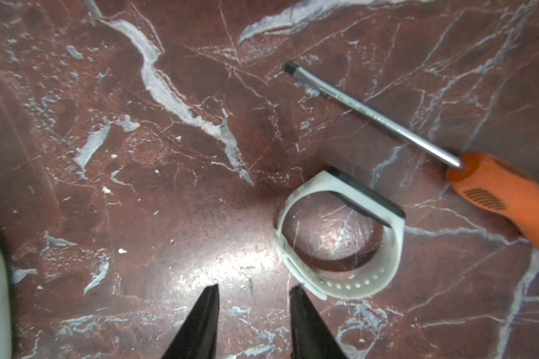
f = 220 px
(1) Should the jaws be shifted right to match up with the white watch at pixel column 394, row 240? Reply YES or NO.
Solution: YES
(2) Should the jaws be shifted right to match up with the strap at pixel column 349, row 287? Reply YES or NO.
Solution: YES
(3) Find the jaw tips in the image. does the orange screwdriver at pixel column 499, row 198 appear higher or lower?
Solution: In the image, the orange screwdriver at pixel column 499, row 198 appears higher than the jaw tips.
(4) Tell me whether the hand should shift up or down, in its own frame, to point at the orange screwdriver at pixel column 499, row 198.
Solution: You'd move up.
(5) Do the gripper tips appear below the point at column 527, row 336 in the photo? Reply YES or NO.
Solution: NO.
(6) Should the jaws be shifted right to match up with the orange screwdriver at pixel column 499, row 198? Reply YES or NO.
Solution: YES
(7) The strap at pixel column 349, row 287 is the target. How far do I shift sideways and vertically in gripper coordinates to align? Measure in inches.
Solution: Move 2.4 in right and 1.3 in down.
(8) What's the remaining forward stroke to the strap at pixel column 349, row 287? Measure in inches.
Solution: Something like 1.2 in.
